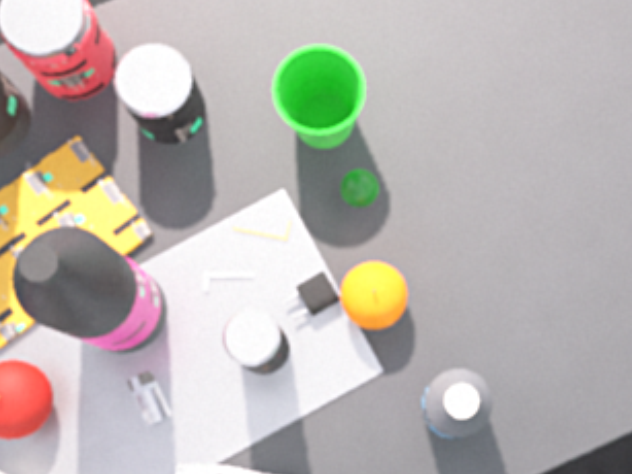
(1) What depth does the camera see the plug at (316, 295) at (centimeters)?
Solution: 119.1 centimetres
(2) Report the depth value at the ball at (359, 188). In centimeters, please.
Solution: 119.3 centimetres
(3) What distance is the point at (27, 332) from the camera at (centimeters)?
Solution: 122.2 centimetres
